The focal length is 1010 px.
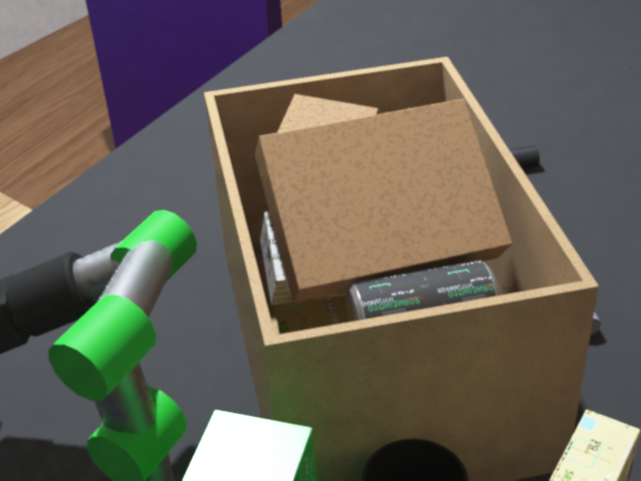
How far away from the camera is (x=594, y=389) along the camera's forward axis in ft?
3.24

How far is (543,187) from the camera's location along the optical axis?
1.25 metres

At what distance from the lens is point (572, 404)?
0.86m

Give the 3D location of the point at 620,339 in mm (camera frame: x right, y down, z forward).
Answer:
(308, 101, 1039)

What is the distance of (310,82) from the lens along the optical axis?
1.04 meters

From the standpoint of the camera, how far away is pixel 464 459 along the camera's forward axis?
873 mm

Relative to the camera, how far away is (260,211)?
113.0cm

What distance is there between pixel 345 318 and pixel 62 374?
0.31 m

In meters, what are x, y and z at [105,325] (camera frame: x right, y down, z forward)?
(-0.151, 0.060, 0.707)

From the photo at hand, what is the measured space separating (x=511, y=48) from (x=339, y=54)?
26.1 cm

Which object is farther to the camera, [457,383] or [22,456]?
[22,456]

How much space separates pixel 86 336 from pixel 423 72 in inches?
20.33

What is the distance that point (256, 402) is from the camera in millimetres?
992

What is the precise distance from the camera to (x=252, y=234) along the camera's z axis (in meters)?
1.15

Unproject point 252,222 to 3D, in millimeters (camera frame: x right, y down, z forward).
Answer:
(-76, -20, 1137)

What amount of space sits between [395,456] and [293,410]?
11.0cm

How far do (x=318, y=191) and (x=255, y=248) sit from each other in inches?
11.98

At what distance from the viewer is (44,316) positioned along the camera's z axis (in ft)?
2.90

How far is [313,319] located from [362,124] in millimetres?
193
